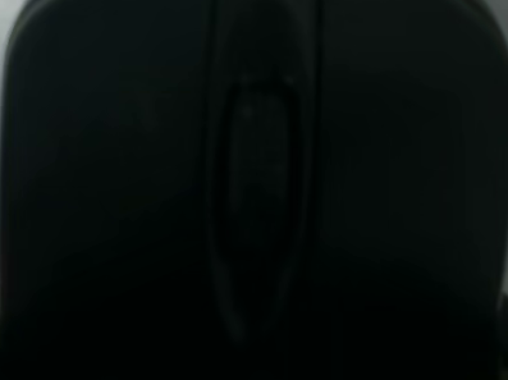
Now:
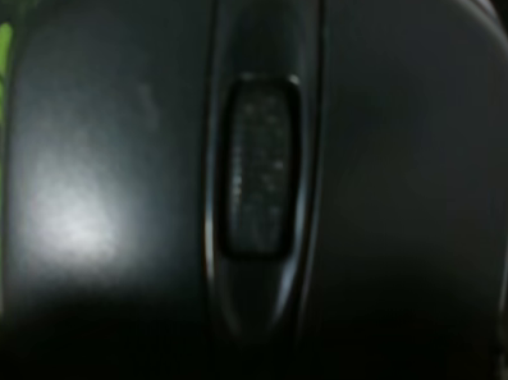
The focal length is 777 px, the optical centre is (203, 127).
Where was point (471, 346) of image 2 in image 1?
on the gripper
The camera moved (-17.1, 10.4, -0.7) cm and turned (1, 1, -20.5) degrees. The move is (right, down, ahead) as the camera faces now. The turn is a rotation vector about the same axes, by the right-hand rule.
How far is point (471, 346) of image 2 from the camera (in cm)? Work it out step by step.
Same point in image 1: it moves with the camera, so can't triangulate
Estimated depth ≈ 9.1 cm
